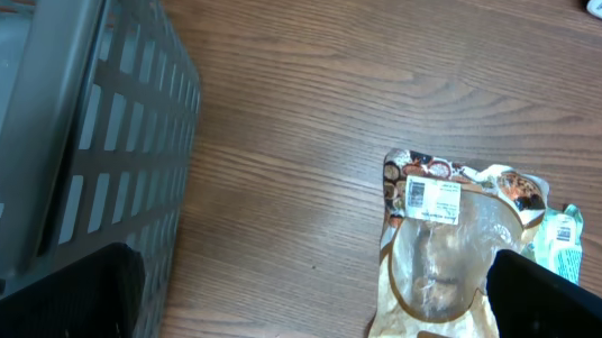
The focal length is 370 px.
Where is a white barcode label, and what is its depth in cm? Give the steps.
Position in the image: (431, 193)
Endpoints: (405, 196), (458, 204)
Size in pixels = sqrt((458 - 405)^2 + (204 - 196)^2) = 54 px
Real size ≈ 4.8 cm
Depth = focal length * real size / size in pixels = 370 * 4.8 / 54 = 32.9 cm
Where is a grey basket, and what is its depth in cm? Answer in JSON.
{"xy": [75, 78], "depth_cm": 10.4}
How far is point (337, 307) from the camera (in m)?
0.36
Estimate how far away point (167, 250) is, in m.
0.32
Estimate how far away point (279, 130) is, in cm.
37.7
